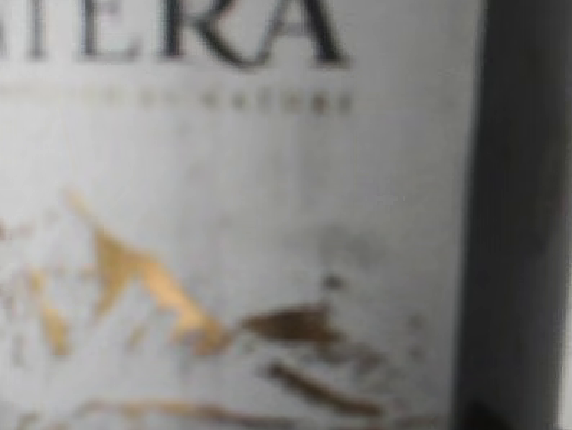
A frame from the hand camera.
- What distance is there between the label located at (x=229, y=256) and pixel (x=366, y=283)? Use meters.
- 0.012 meters
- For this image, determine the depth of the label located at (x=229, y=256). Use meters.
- 0.059 meters
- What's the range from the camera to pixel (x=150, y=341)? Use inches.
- 2.4 inches
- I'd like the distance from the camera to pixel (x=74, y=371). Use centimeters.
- 6.3 centimeters
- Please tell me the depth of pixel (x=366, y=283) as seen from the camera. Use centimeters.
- 6.1 centimeters
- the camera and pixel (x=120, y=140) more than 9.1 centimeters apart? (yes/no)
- No
